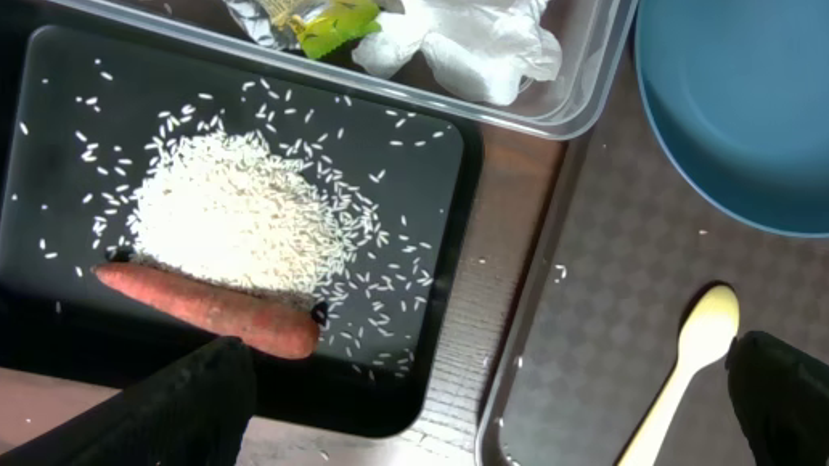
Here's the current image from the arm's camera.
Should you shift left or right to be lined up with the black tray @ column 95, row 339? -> left
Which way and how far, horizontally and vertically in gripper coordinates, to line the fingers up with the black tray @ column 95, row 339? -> left by 23.2cm, down by 14.8cm
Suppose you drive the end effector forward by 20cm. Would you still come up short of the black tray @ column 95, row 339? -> no
